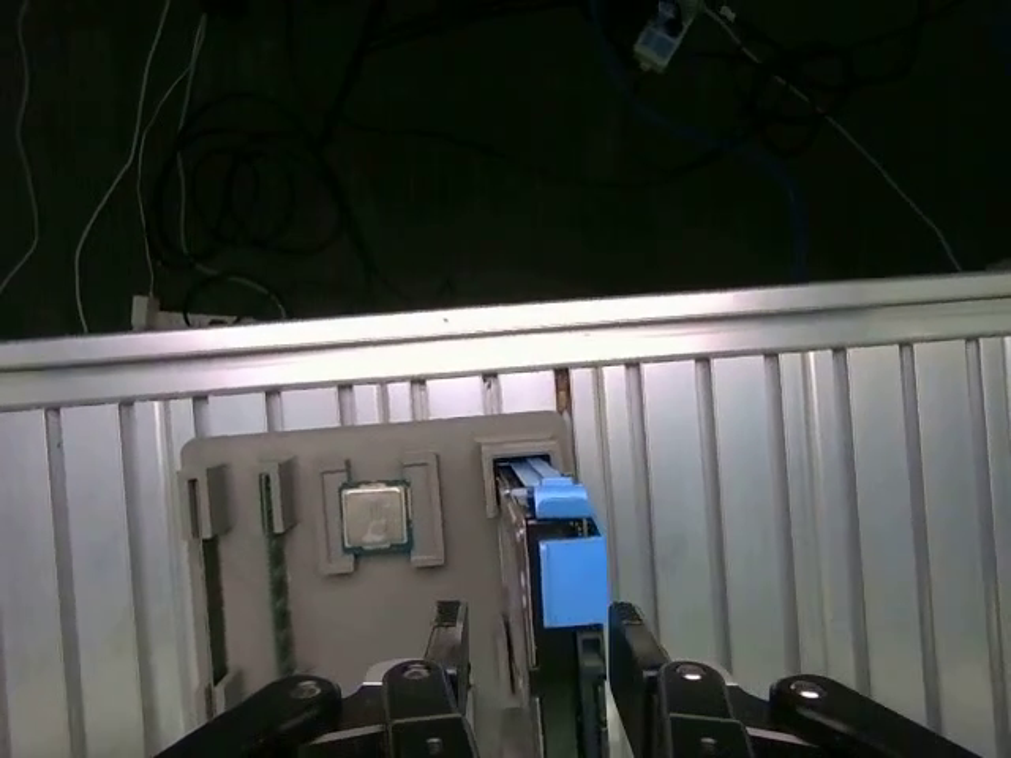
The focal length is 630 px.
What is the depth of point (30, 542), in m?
0.335
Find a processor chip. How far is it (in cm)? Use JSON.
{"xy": [375, 515], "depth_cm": 32.3}
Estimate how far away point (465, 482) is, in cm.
33.7
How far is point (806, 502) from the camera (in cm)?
35.3
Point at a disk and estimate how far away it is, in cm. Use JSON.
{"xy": [569, 577], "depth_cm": 18.7}
